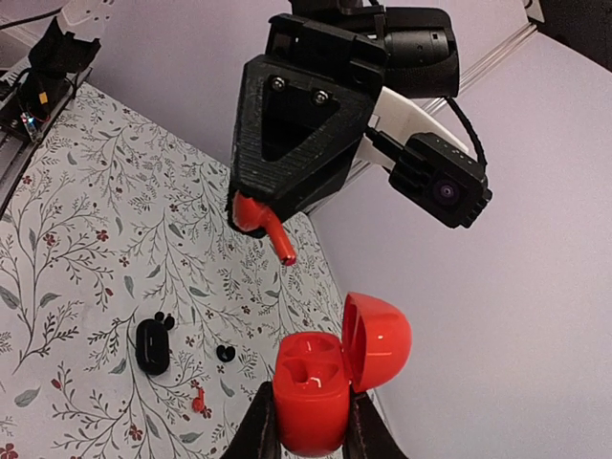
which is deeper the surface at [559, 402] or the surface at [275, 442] The surface at [559, 402]
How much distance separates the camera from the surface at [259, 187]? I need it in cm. 10.8 cm
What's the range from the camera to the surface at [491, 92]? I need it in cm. 74.8 cm
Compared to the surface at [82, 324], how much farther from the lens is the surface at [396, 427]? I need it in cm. 31.5 cm
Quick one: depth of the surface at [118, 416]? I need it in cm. 24.4 cm
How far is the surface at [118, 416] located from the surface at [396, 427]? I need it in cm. 56.8 cm
